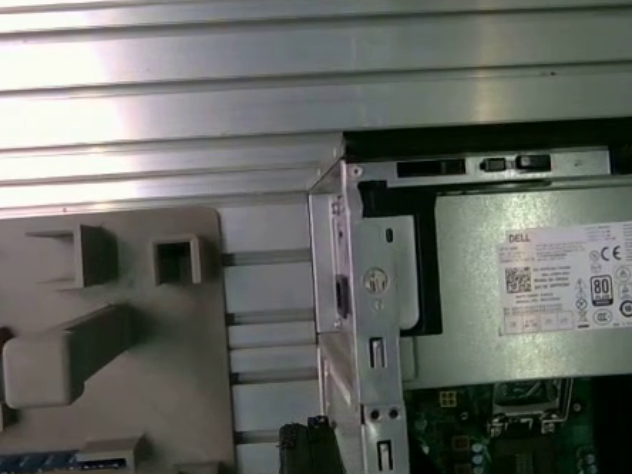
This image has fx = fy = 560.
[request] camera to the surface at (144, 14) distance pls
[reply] about 375 mm
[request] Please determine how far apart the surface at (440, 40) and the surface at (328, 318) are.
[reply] about 207 mm
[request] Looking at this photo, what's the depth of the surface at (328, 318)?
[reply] about 371 mm
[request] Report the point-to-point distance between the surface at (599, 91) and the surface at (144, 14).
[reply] about 322 mm
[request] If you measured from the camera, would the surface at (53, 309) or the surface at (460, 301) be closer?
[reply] the surface at (460, 301)
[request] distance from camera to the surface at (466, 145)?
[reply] about 219 mm
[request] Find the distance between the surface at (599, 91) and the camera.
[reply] about 405 mm
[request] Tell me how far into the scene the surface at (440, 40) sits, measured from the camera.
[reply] about 394 mm
